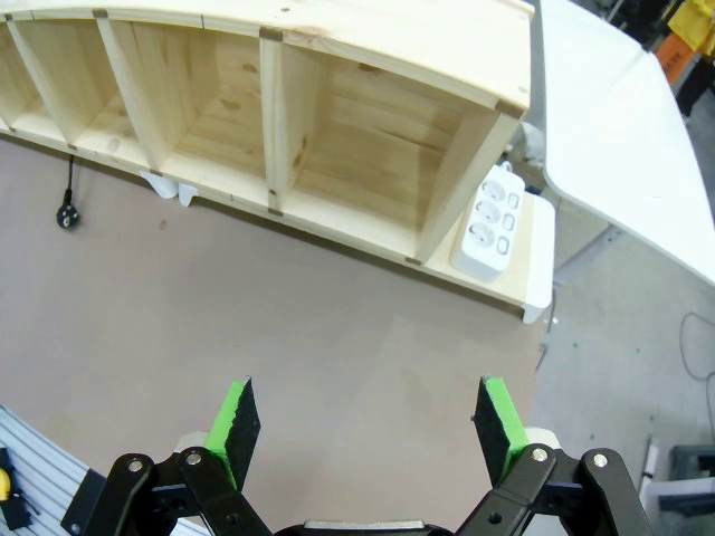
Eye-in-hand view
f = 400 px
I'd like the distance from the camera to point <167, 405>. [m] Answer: The depth is 0.453 m.
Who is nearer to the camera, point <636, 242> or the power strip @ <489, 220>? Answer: Looks like the power strip @ <489, 220>.
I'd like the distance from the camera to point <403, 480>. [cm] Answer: About 46.5 cm from the camera.
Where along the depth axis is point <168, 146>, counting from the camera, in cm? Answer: Roughly 50.0 cm.
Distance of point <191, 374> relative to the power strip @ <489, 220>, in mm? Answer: approx 445 mm
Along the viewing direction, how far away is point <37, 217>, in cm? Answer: That's 51.8 cm.
